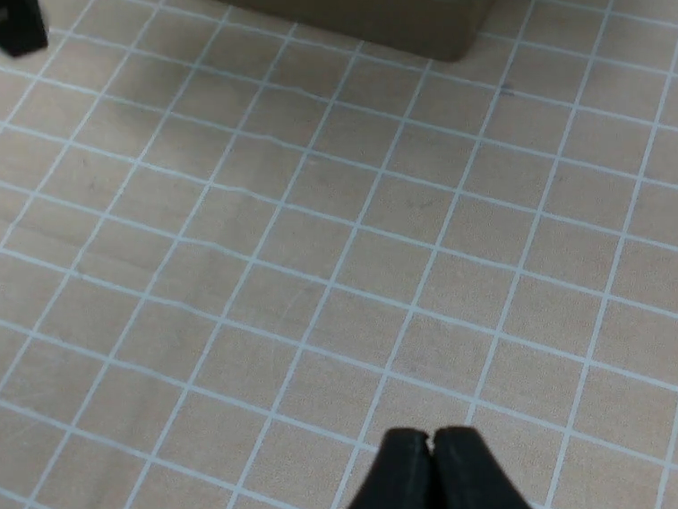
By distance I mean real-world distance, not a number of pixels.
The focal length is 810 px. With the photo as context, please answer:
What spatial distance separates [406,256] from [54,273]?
19.9cm

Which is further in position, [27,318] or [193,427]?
[27,318]

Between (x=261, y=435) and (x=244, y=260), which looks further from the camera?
(x=244, y=260)

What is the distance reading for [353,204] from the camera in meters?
0.47

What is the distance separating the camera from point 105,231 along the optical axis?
0.48 metres

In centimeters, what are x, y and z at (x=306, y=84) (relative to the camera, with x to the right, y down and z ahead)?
(-2.0, -10.6, 51.6)

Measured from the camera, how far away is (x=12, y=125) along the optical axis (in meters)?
0.53

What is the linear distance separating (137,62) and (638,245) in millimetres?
334

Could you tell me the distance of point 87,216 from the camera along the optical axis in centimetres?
48.9

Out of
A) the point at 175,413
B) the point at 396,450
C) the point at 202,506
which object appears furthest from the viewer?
the point at 175,413

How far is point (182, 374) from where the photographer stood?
17.01 inches

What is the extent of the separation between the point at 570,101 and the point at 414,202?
116 mm

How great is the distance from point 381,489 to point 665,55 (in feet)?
1.53

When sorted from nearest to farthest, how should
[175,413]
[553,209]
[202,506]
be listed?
[202,506], [175,413], [553,209]

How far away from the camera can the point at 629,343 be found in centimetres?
40.6

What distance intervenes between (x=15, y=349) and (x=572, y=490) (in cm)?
30.0

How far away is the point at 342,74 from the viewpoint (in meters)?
0.52

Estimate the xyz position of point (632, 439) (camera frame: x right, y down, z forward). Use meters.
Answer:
(0.142, 0.090, 0.382)

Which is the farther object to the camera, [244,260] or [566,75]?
[566,75]

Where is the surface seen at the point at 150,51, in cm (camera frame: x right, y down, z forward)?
(-12.1, -13.2, 54.6)

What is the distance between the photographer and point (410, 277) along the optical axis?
44.1 centimetres

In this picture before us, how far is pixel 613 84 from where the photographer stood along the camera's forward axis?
485mm

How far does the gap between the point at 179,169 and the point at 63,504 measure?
198 mm
